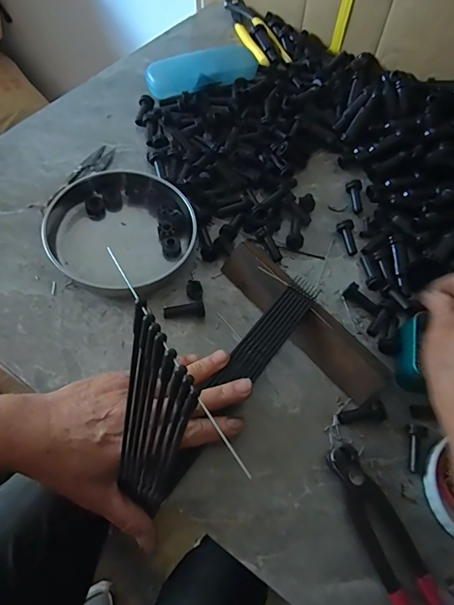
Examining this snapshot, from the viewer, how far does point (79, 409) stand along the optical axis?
29.5 cm

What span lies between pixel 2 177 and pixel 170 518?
2.801ft

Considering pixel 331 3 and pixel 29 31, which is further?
pixel 29 31

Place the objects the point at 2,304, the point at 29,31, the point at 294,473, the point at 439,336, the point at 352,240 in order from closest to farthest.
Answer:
the point at 439,336 → the point at 294,473 → the point at 2,304 → the point at 352,240 → the point at 29,31

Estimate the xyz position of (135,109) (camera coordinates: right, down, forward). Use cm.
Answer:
(-11.4, -24.1, 49.6)

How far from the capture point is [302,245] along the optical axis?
1.379ft

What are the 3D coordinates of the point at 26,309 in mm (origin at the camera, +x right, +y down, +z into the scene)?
(-183, 6, 362)

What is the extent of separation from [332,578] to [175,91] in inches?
21.26

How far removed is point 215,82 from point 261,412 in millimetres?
426

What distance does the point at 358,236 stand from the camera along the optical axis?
442mm

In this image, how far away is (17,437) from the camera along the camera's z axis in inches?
10.72

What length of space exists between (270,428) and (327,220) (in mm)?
242

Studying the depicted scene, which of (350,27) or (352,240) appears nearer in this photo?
(352,240)

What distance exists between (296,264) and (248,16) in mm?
465

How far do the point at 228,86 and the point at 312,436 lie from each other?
45.1 cm

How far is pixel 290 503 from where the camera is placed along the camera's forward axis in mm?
310

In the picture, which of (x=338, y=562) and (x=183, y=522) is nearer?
(x=338, y=562)

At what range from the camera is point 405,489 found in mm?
325

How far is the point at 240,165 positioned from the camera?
0.458m

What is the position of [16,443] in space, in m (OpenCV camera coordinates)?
(-0.144, 0.096, 0.271)

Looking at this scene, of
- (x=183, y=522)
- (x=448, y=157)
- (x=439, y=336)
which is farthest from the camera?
(x=183, y=522)

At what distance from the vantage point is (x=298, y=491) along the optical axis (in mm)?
315

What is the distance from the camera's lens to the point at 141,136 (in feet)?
1.589
